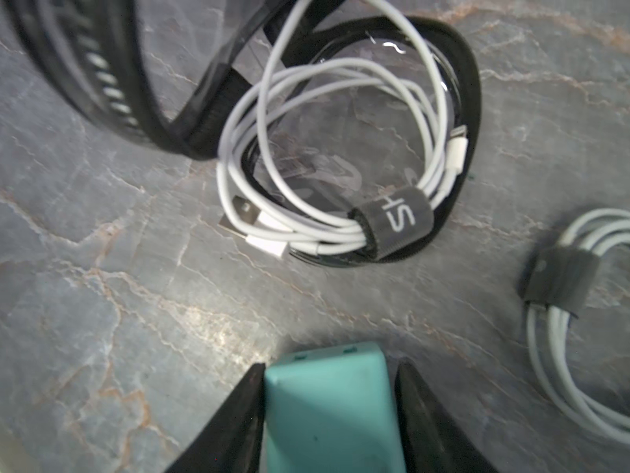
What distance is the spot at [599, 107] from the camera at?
112 mm.

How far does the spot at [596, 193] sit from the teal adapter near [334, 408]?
135 mm.

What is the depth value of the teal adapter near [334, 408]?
78 mm.

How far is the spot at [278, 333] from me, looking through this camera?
113 mm.

